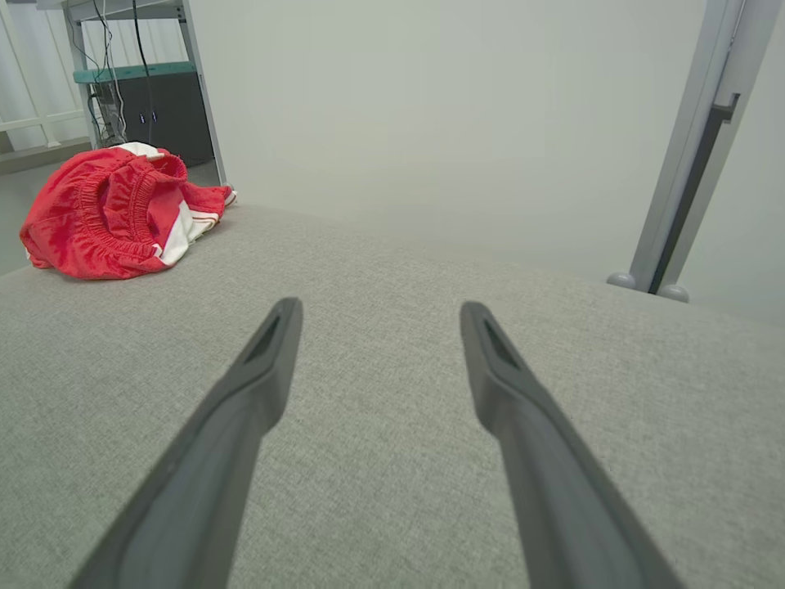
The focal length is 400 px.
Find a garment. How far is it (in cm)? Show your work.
Pixel: (120, 213)
Endpoints: (49, 179), (182, 255)
Apparent size = √((182 − 49)² + (255 − 179)²) = 153 px
Real size ≈ 15.4 cm
Distance = focal length × real size ÷ apparent size = 400 × 15.4 ÷ 153 = 40.3 cm
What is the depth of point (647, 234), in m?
0.579
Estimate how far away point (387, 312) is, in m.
0.313
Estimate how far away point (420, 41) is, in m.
0.642
